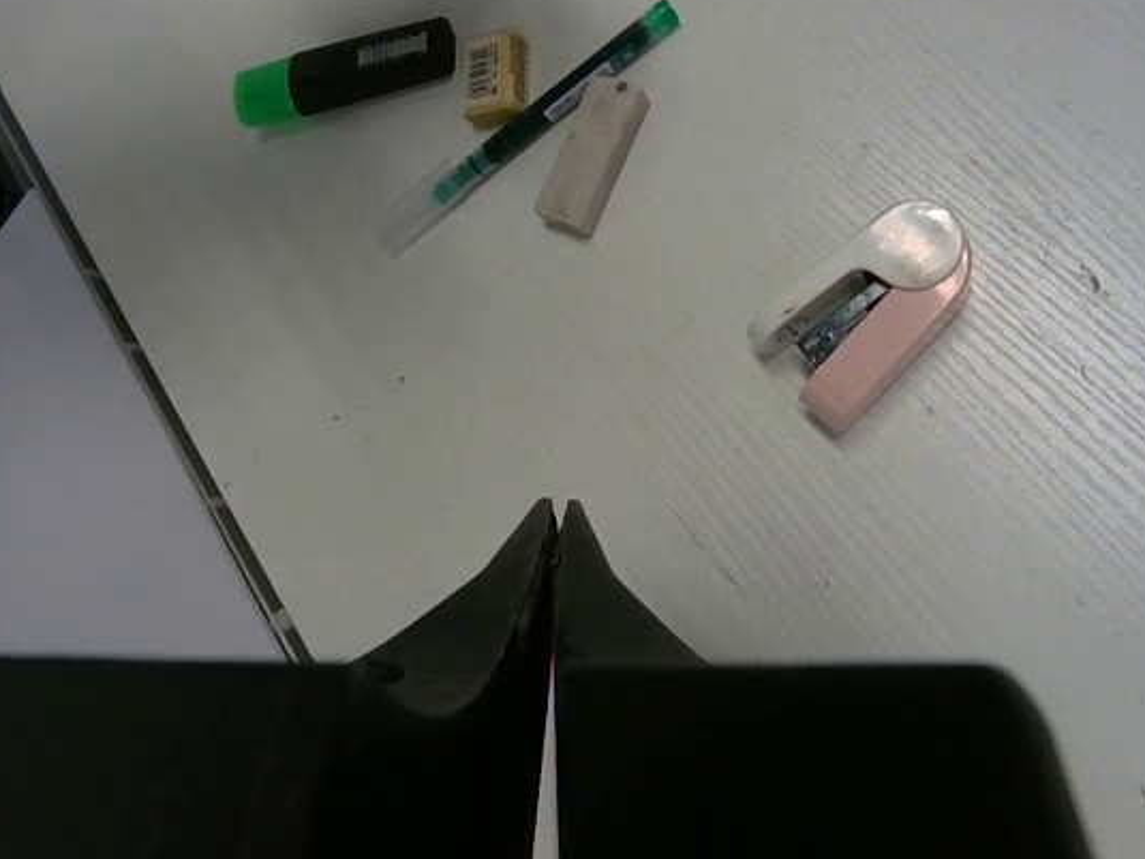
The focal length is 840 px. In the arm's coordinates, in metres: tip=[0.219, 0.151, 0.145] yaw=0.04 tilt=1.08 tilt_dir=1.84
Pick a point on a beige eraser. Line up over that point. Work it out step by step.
Beige eraser: at (615, 108)
Spot straight below the gripper: (739, 534)
Offset right in the image ≈ -0.037 m
Offset up in the image ≈ 0.149 m
Image right, in the arm's axes = (cos(yaw), sin(yaw)) = (cos(0.04), sin(0.04)) = (0.999, 0.040)
Image up, in the arm's axes = (-sin(yaw), cos(yaw)) = (-0.040, 0.999)
Move = offset right × image right + offset up × image up = -0.037 × (0.999, 0.040) + 0.149 × (-0.040, 0.999) = (-0.043, 0.147) m
Target = tip + move = (0.219, 0.151) + (-0.043, 0.147) = (0.176, 0.298) m
Distance to move = √((-0.043)² + 0.147²) = 0.153 m
Lined up before the move (within 0.02 m)? 0.153 ≥ 0.02, so no
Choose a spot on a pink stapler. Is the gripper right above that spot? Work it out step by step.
Pink stapler: at (872, 307)
Spot straight below the gripper: (739, 534)
Offset right in the image ≈ 0.046 m
Offset up in the image ≈ 0.064 m
Image right, in the arm's axes = (cos(yaw), sin(yaw)) = (cos(0.04), sin(0.04)) = (0.999, 0.040)
Image up, in the arm's axes = (-sin(yaw), cos(yaw)) = (-0.040, 0.999)
Move = offset right × image right + offset up × image up = 0.046 × (0.999, 0.040) + 0.064 × (-0.040, 0.999) = (0.043, 0.066) m
Target = tip + move = (0.219, 0.151) + (0.043, 0.066) = (0.262, 0.217) m
Distance to move = √(0.043² + 0.066²) = 0.079 m
Lined up (within 0.02 m)? 0.079 ≥ 0.02, so no
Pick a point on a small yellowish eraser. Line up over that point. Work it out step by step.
Small yellowish eraser: at (495, 58)
Spot straight below the gripper: (739, 534)
Offset right in the image ≈ -0.085 m
Offset up in the image ≈ 0.177 m
Image right, in the arm's axes = (cos(yaw), sin(yaw)) = (cos(0.04), sin(0.04)) = (0.999, 0.040)
Image up, in the arm's axes = (-sin(yaw), cos(yaw)) = (-0.040, 0.999)
Move = offset right × image right + offset up × image up = -0.085 × (0.999, 0.040) + 0.177 × (-0.040, 0.999) = (-0.092, 0.173) m
Target = tip + move = (0.219, 0.151) + (-0.092, 0.173) = (0.127, 0.324) m
Distance to move = √((-0.092)² + 0.173²) = 0.196 m
Lined up before the move (within 0.02 m)? 0.196 ≥ 0.02, so no
